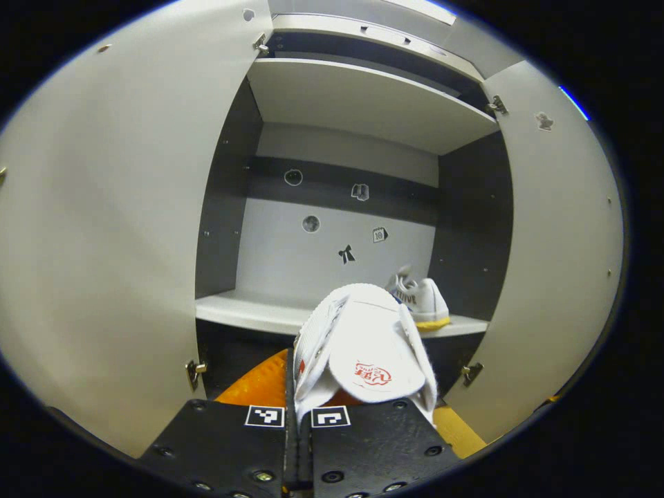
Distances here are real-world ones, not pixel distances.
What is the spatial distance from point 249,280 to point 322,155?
38.8 cm

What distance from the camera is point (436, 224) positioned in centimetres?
56.0

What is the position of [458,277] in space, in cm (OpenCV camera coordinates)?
(28.8, 6.9, 43.7)

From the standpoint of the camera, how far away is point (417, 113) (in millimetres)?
364

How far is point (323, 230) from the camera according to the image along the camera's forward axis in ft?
1.70

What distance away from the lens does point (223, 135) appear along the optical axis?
23.4cm

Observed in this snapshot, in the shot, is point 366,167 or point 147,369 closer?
point 147,369

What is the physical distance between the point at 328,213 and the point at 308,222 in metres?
0.05

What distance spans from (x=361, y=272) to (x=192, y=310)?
40.4 cm

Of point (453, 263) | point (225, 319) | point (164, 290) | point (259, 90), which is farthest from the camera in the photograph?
point (453, 263)

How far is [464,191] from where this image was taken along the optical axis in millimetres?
445

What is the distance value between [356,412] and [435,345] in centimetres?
46.7

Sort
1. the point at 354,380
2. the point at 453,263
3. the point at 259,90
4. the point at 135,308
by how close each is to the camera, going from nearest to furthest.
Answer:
the point at 354,380, the point at 135,308, the point at 259,90, the point at 453,263

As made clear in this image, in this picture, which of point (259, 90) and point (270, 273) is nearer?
point (259, 90)

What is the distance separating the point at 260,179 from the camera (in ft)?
1.56

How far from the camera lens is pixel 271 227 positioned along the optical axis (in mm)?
498

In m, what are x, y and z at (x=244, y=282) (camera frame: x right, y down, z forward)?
(-0.213, 0.094, 0.505)

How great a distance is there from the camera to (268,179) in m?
0.48

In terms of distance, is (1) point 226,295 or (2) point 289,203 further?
(2) point 289,203

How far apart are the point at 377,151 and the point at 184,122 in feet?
1.55

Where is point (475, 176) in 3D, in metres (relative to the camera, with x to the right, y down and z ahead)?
(0.333, -0.186, 0.402)

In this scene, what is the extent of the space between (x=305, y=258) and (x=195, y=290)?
0.978 ft

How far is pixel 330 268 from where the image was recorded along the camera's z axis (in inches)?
20.96
